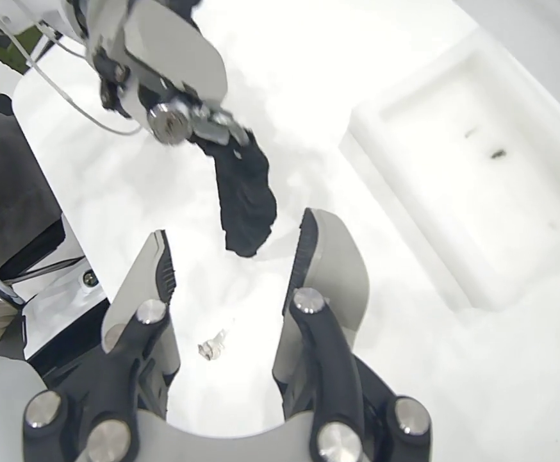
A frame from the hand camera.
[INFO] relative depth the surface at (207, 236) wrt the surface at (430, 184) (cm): 6.3
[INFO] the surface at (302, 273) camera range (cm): 9.6
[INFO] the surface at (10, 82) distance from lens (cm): 120.0
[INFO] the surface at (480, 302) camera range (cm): 33.5
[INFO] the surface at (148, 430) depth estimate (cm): 5.9
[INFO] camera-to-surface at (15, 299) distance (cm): 69.3
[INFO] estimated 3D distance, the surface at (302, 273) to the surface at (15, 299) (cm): 93.4
